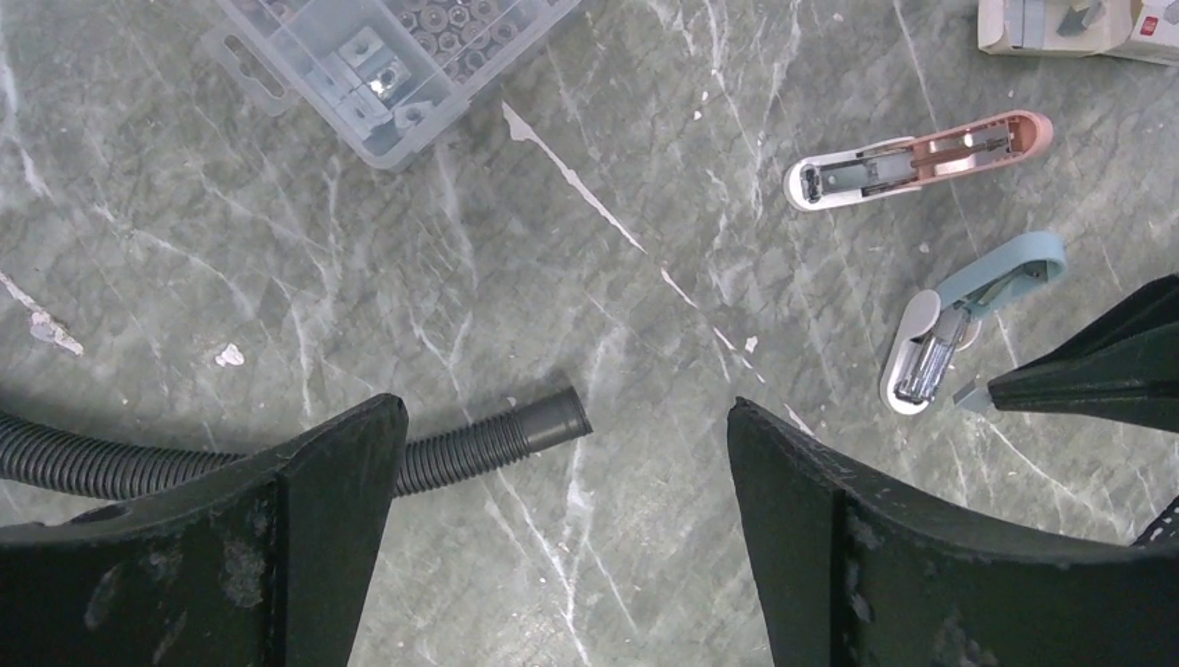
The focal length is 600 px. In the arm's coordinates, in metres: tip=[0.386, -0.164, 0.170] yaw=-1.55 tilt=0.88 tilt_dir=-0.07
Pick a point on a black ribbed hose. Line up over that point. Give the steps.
Black ribbed hose: at (63, 462)
Where the gripper would land: (541, 368)
Gap right in the image ≈ -0.208 m
Gap up in the image ≈ -0.041 m
Image right, in the arm's axes = (cos(yaw), sin(yaw)) = (cos(-1.55), sin(-1.55)) = (0.021, -1.000)
Image up, in the arm's axes = (-sin(yaw), cos(yaw)) = (1.000, 0.021)
Move = gap right · image right + gap up · image up = -0.208 · (0.021, -1.000) + (-0.041) · (1.000, 0.021) = (-0.045, 0.207) m
New position = tip + move = (0.386, -0.164) + (-0.045, 0.207) = (0.341, 0.043) m
Distance to move = √((-0.045)² + 0.207²) = 0.212 m
Lined up before the move (within 0.02 m)? 0.212 ≥ 0.02, so no
